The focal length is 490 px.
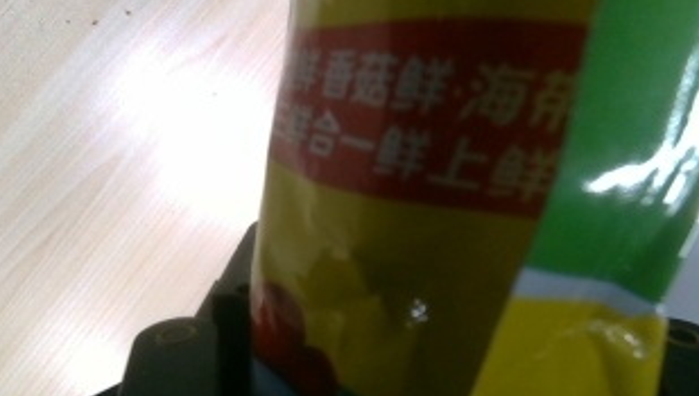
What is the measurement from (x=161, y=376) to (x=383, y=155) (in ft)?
0.141

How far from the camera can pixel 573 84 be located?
0.048 m

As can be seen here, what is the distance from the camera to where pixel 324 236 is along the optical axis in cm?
6.1

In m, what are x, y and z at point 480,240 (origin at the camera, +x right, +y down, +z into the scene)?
(0.014, 0.005, 0.054)

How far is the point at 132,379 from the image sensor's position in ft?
0.217

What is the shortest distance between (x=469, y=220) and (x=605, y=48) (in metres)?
0.021

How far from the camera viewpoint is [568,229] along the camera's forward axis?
2.09 inches

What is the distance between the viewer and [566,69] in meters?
0.048

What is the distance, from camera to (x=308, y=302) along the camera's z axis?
63 mm

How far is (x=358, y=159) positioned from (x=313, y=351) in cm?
2.6

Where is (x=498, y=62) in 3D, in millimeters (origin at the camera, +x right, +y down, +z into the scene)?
(15, -13, 49)

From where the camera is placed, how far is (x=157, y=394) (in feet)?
0.207

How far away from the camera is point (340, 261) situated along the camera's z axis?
0.059 meters

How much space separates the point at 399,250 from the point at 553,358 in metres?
0.022

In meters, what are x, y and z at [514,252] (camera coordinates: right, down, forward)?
(0.018, 0.006, 0.053)

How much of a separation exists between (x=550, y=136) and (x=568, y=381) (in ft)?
0.096

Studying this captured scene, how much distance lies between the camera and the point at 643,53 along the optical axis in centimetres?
4.8
